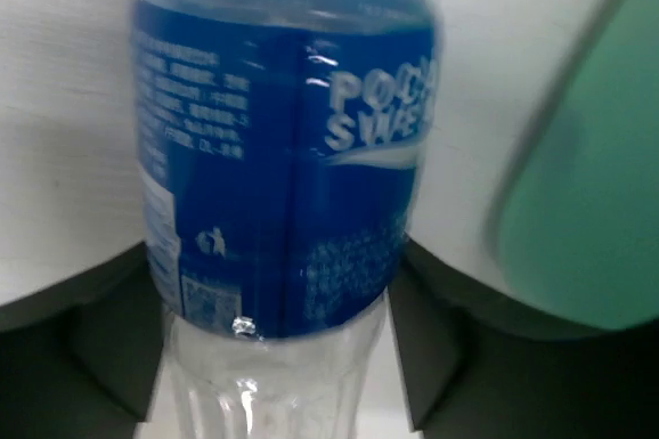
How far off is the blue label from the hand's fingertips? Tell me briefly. About 77 millimeters.
